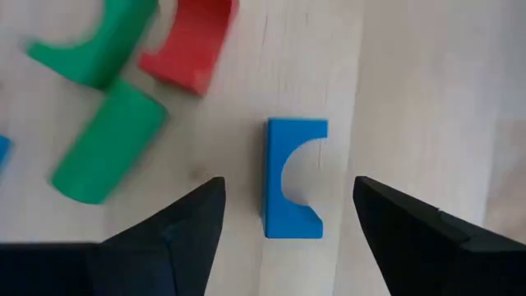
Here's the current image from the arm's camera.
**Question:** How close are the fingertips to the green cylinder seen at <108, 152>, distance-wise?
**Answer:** about 8.7cm

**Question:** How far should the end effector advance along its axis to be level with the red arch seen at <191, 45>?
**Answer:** about 4.9cm

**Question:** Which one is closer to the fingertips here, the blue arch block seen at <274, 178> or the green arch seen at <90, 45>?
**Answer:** the blue arch block

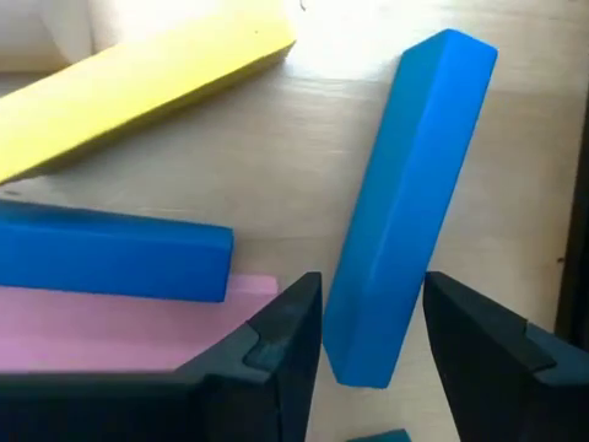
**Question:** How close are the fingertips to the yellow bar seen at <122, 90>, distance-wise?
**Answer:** about 7.7cm

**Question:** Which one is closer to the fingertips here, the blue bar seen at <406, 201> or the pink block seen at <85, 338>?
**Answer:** the blue bar

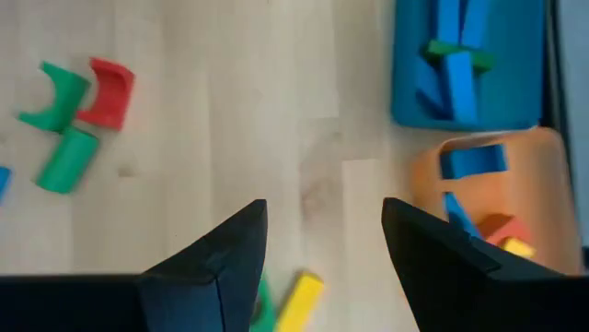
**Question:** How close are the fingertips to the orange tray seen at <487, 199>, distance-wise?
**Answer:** about 31.2cm

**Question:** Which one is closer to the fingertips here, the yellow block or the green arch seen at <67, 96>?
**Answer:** the yellow block

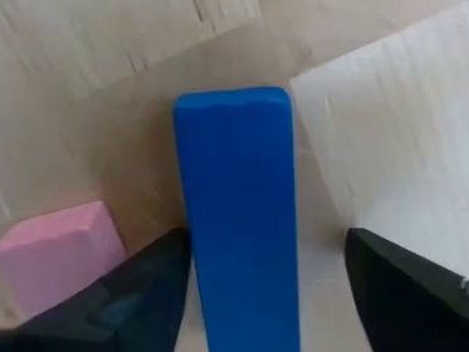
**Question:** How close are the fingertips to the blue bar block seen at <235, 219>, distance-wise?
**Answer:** about 2.7cm

